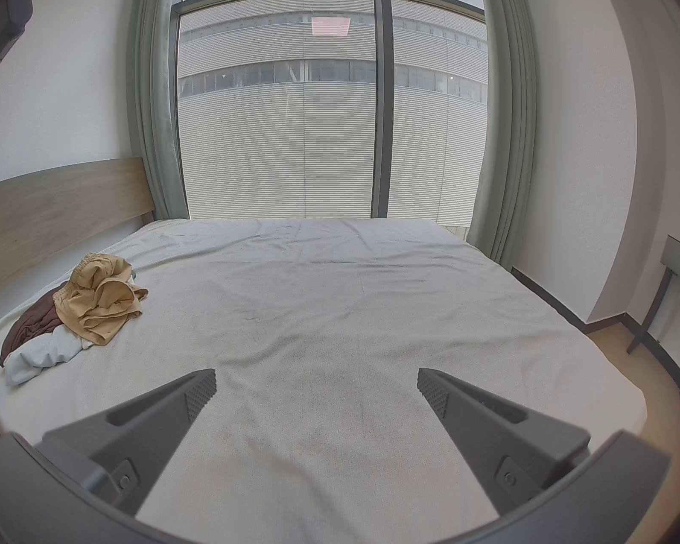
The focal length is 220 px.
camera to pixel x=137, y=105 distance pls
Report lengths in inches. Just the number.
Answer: 33.3
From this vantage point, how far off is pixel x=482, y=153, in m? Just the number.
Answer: 1.296
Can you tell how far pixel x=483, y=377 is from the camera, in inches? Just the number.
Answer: 14.1
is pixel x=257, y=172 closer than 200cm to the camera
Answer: Yes.
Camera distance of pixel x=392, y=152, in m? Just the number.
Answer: 1.288
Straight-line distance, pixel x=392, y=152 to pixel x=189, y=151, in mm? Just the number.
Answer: 1422
